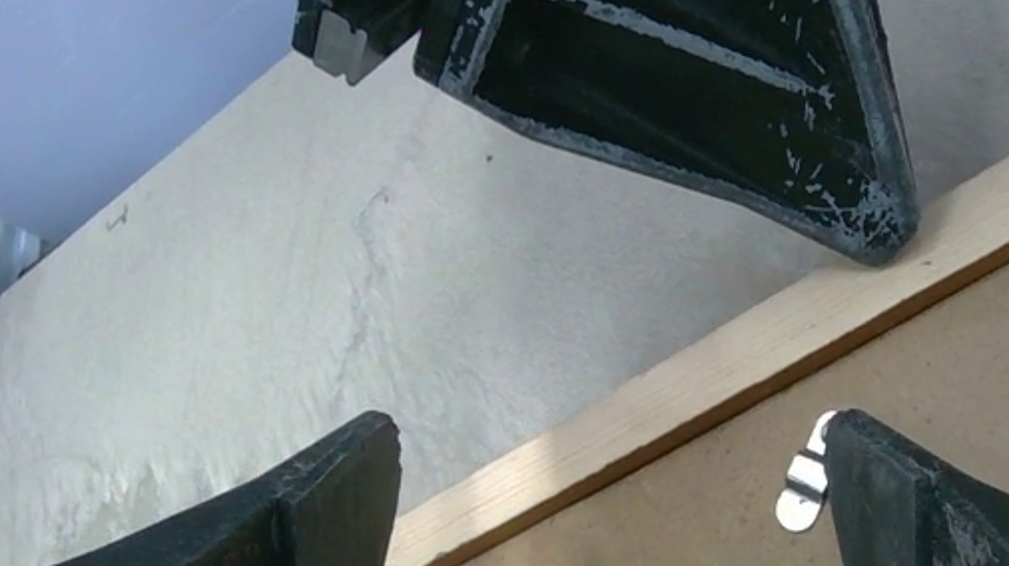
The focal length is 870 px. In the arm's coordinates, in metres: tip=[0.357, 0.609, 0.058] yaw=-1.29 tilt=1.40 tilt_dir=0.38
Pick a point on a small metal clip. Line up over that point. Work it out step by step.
Small metal clip: at (802, 495)
Going straight down, the gripper lands at: (692, 477)
Error right in the image: about 0.022 m
Error up in the image: about -0.006 m
Image right, in the arm's axes = (cos(yaw), sin(yaw)) = (cos(-1.29), sin(-1.29)) = (0.277, -0.961)
Image up, in the arm's axes = (-sin(yaw), cos(yaw)) = (0.961, 0.277)
Move = error right * image right + error up * image up = 0.022 * (0.277, -0.961) + (-0.006) * (0.961, 0.277) = (0.000, -0.023) m
New position = tip + move = (0.357, 0.609) + (0.000, -0.023) = (0.357, 0.586) m
Length of the move = sqrt(0.000^2 + (-0.023)^2) = 0.023 m
Lined up to begin with (within 0.02 m)? 0.023 >= 0.02, so no
